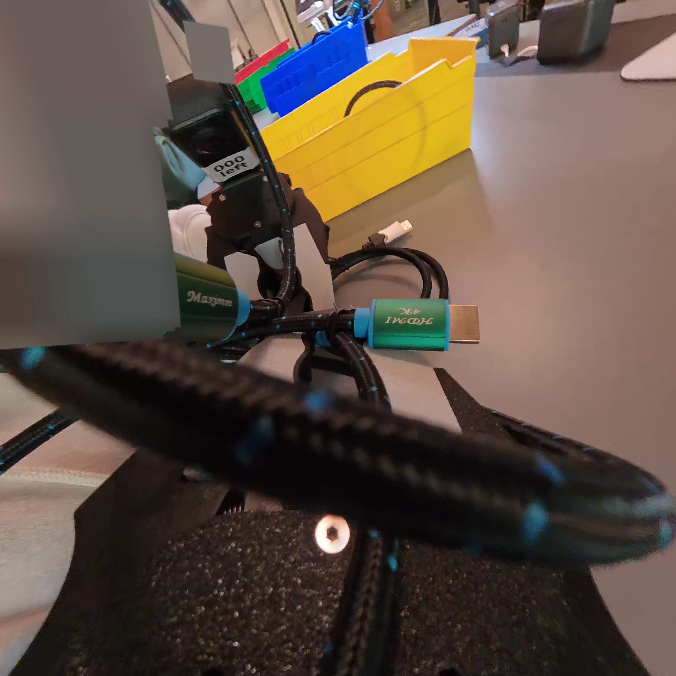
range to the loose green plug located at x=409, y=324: 97 mm.
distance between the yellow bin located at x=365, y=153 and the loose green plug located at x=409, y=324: 332 mm.
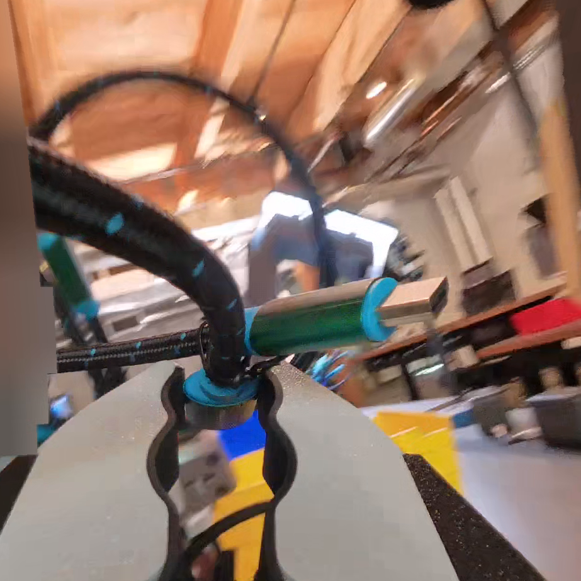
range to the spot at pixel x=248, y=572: 379 mm.
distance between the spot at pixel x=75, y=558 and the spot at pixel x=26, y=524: 11 mm.
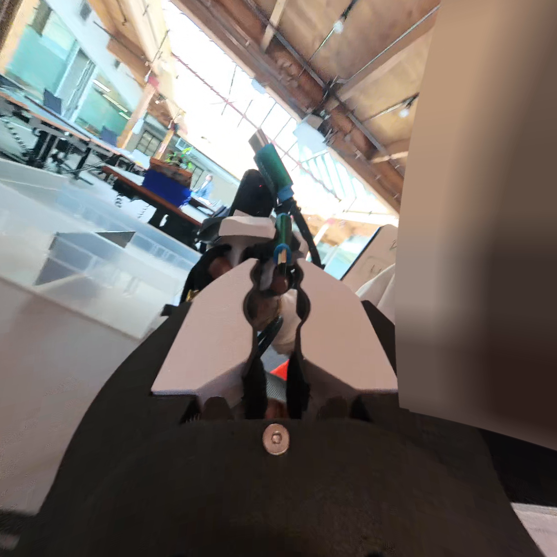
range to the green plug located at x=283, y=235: 140 mm.
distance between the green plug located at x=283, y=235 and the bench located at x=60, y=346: 258 mm.
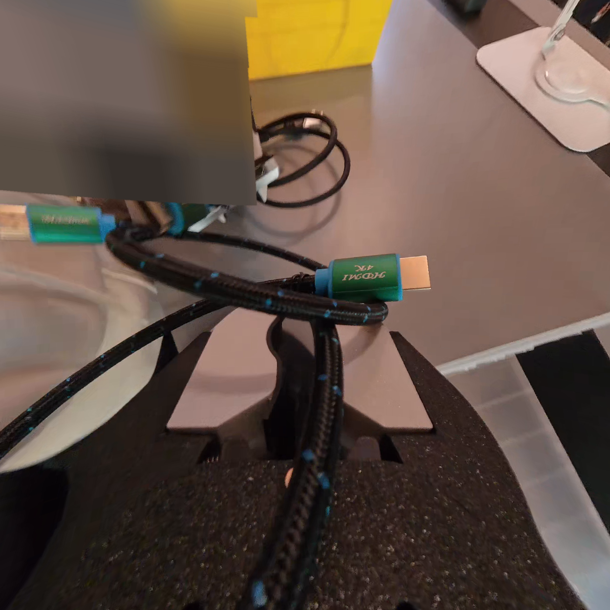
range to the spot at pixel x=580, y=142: 340 mm.
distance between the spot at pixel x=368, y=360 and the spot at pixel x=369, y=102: 416 mm.
